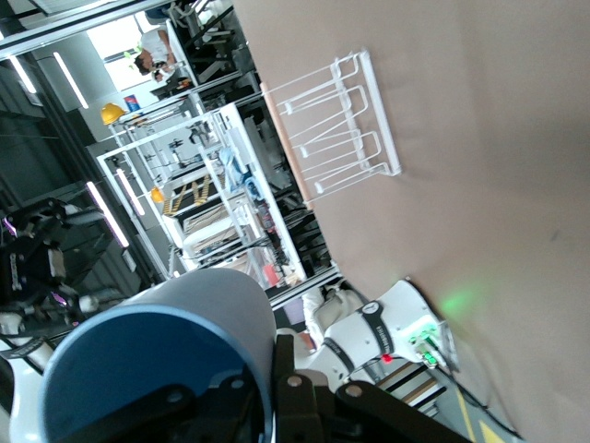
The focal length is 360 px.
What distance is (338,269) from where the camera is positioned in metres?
1.649

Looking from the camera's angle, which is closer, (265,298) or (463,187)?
(265,298)

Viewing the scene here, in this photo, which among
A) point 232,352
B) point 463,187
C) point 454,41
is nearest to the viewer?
point 232,352

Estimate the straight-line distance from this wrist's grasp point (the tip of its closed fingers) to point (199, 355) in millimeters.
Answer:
60

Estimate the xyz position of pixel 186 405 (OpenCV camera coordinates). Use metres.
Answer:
(-0.033, 0.055, 0.106)

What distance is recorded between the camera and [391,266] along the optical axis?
3.321ft

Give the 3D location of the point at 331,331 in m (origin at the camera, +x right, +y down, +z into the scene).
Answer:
(0.088, 0.282, 0.925)

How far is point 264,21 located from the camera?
1042 millimetres

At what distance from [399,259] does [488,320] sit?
11.51 inches

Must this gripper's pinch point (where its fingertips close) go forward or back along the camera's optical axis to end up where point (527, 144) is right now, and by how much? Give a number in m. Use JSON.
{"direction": "forward", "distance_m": 0.251}

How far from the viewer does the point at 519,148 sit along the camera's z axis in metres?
0.428

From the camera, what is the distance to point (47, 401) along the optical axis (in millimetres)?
125

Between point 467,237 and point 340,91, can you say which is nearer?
point 467,237

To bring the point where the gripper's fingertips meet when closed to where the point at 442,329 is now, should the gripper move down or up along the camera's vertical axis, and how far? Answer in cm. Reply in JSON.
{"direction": "down", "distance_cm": 20.0}

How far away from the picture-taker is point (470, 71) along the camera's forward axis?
0.442 m

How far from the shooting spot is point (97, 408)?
14.7cm

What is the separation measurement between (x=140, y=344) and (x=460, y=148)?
502 millimetres

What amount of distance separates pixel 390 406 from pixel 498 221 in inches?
19.77

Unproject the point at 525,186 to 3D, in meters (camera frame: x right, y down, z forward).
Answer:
(0.288, -0.045, 0.446)

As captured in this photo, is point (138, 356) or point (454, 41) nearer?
point (138, 356)

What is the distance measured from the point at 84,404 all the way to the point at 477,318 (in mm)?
729

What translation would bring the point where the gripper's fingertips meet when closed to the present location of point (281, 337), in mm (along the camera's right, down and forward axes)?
(4, -10, -8)

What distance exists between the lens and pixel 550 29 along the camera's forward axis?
333 millimetres

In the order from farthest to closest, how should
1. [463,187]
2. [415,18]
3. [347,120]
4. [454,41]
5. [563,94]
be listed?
[347,120]
[463,187]
[415,18]
[454,41]
[563,94]

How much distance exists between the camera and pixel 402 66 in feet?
1.839

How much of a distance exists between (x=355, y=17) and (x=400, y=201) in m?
0.372

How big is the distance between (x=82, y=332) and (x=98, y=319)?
0.015m
